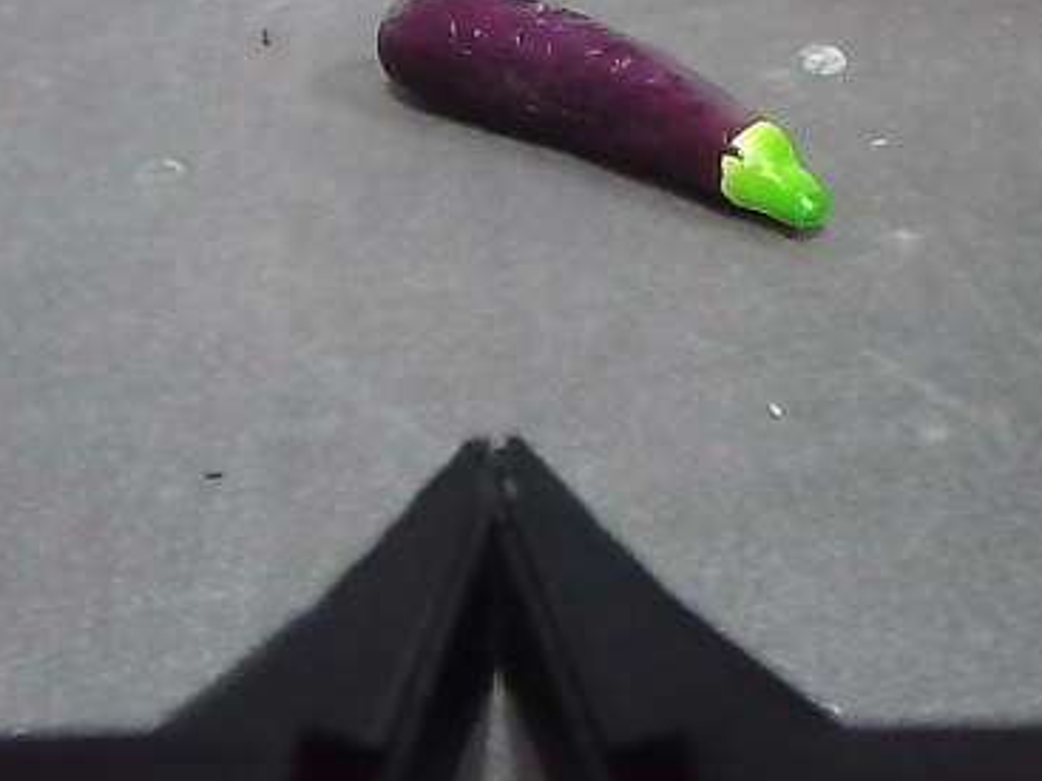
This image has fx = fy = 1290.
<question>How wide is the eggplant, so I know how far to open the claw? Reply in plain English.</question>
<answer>The width of the eggplant is 38 mm.</answer>
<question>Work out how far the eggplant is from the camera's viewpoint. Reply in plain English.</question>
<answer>The estimated depth of the eggplant from the camera is 407 mm.</answer>
